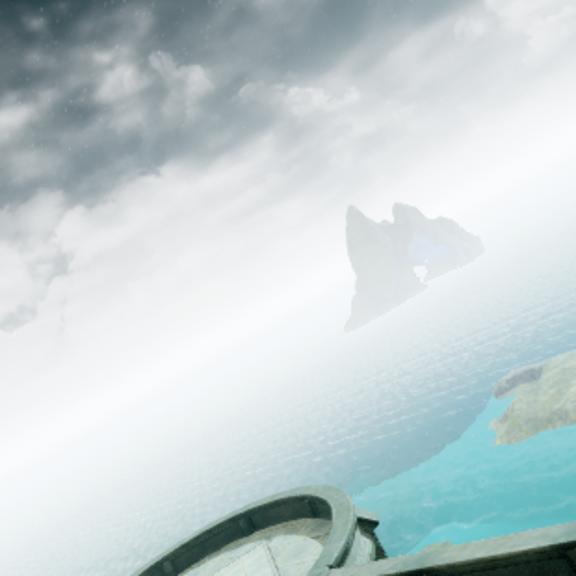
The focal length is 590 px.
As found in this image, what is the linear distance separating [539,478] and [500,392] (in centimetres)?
1614

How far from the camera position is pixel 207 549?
90.9 feet

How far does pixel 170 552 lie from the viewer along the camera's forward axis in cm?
2731

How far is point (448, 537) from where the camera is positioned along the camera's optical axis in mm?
45072

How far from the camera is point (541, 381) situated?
57863mm

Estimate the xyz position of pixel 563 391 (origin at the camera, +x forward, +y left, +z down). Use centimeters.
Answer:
(5430, -2122, 716)

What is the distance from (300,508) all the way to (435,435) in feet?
218

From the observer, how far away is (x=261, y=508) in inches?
1060

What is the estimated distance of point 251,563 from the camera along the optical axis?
23.8 meters

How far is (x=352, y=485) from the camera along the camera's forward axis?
7537cm

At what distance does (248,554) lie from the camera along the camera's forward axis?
24.9 metres

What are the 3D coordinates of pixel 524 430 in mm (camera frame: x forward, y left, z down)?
(53476, -17750, 10081)

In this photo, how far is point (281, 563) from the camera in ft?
74.6

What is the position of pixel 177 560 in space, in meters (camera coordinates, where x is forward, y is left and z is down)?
(27.49, 5.03, 10.98)

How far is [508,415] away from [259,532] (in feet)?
118

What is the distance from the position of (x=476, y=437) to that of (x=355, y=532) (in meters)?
40.8
